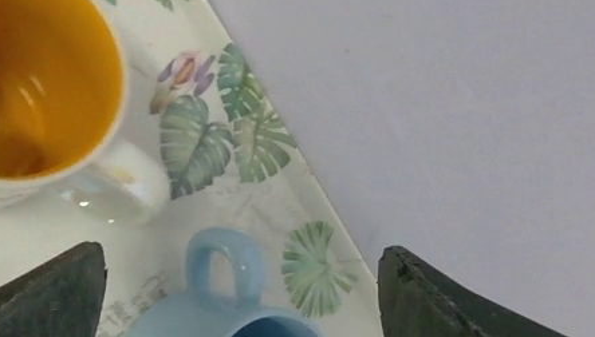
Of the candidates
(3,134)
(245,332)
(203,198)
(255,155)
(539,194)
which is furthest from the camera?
(255,155)

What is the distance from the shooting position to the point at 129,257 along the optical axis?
337 mm

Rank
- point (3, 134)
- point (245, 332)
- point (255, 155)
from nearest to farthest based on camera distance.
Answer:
1. point (3, 134)
2. point (245, 332)
3. point (255, 155)

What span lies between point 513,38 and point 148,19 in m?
0.218

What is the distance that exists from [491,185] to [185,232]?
0.184 m

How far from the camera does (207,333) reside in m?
0.282

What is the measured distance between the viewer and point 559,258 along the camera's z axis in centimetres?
33.6

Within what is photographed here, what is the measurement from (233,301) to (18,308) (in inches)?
8.72

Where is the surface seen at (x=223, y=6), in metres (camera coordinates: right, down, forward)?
(-0.049, -0.106, 0.381)

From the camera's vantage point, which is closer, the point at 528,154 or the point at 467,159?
the point at 528,154

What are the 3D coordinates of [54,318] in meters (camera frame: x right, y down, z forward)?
(-0.048, 0.030, 0.111)

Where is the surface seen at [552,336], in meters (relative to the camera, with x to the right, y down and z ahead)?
(0.038, 0.025, 0.089)

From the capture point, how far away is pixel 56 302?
0.369 feet

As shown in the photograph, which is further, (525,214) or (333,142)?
(333,142)

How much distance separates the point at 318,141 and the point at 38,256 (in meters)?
0.193

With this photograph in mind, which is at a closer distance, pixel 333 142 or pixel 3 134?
pixel 3 134

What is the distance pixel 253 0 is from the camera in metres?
0.363

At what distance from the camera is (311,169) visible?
42.2cm

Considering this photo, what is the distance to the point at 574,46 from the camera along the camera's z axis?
0.266 meters

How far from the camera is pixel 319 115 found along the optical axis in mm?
386

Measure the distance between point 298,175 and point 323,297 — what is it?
0.092 meters

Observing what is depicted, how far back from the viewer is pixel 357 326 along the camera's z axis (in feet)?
1.462

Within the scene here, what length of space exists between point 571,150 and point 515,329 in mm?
230
